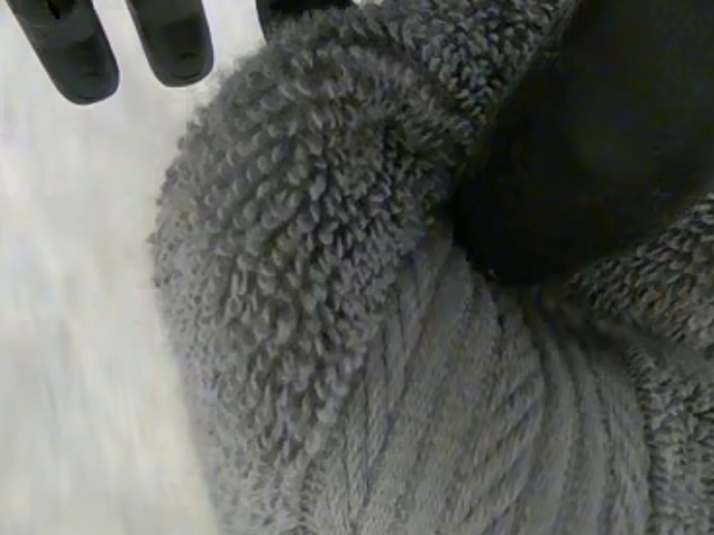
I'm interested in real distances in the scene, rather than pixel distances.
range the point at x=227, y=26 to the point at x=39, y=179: 20.2 cm
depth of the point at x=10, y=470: 50.0 cm
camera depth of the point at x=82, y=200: 56.5 cm
